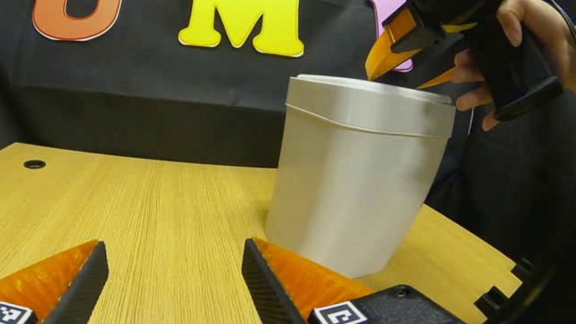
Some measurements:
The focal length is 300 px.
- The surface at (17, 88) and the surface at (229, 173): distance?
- Approximately 0.603 meters.
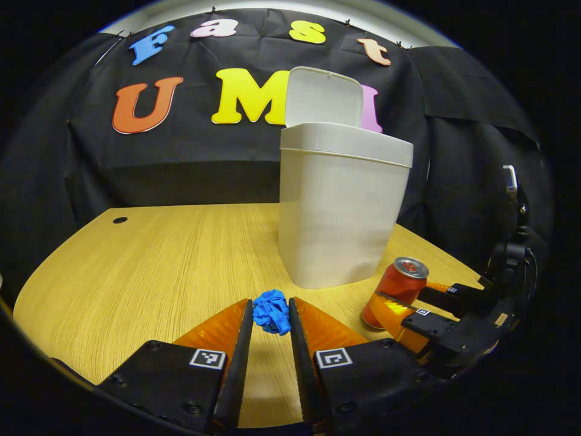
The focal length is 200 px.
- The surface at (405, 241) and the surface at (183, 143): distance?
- Approximately 0.794 meters.
